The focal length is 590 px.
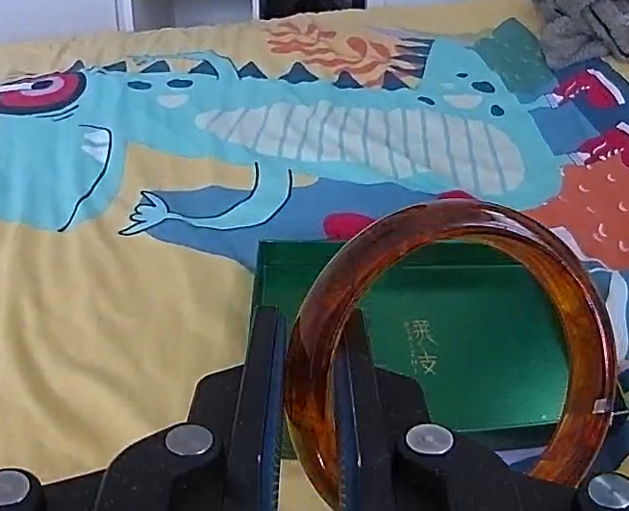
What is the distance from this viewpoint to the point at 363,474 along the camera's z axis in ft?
0.248

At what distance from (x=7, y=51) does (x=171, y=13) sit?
776 mm

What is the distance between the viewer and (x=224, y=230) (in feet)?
2.079

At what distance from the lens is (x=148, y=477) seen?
70mm

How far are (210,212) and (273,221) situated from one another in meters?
0.075

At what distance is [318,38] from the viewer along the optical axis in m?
1.121

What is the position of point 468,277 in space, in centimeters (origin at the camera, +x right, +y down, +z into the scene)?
(15.4, 2.4, 58.3)

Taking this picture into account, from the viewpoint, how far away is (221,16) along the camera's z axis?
1.807 meters

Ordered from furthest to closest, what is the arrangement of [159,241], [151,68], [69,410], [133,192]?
[151,68] > [133,192] > [159,241] > [69,410]

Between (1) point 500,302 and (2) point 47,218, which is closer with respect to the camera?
(1) point 500,302

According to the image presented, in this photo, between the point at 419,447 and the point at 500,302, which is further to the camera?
the point at 500,302

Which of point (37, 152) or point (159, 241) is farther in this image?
point (37, 152)

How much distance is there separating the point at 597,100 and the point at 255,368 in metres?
0.864

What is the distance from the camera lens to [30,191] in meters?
0.677

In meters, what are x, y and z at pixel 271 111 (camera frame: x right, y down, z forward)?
(-0.063, -0.211, 0.851)

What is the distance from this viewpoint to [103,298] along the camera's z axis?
1.791ft

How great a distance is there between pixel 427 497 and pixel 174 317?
48.1 cm

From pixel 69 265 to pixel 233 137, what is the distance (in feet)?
1.025

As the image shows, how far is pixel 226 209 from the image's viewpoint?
66.2 centimetres

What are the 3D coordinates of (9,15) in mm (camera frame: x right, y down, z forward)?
(-1281, -956, 2083)

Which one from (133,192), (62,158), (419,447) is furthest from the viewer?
(62,158)

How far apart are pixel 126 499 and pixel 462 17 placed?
133.8 centimetres

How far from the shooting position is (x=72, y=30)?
2.135 meters
